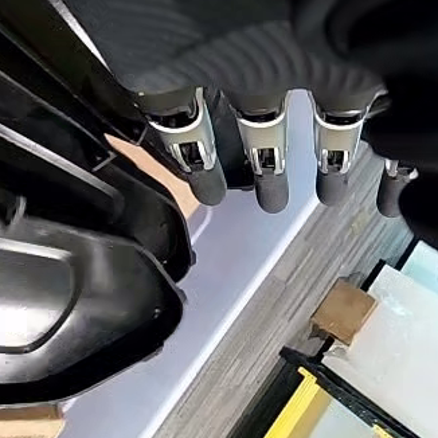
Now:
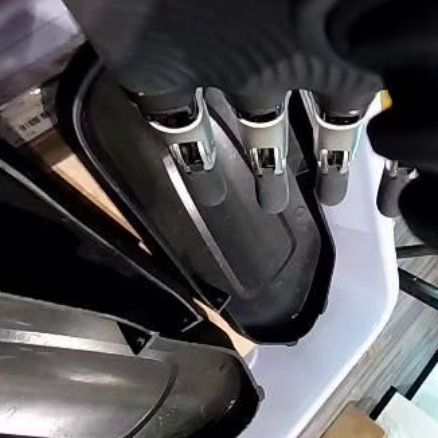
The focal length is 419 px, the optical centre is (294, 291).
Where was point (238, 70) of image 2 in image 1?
on the gripper
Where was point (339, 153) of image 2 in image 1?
on the gripper
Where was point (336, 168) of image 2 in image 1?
on the gripper
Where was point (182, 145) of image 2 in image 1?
on the gripper
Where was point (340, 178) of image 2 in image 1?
on the gripper
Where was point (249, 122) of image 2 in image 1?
on the gripper
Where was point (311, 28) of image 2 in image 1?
on the gripper
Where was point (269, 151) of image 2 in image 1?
on the gripper
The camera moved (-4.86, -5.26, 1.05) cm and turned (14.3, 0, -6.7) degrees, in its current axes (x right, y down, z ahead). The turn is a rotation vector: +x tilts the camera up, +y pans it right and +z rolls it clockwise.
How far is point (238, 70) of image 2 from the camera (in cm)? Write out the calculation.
Match in image 1: it moves with the camera, so can't triangulate
Estimated depth ≈ 8.3 cm
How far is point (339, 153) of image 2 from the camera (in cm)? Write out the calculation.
Match in image 1: it moves with the camera, so can't triangulate
Estimated depth ≈ 14.9 cm
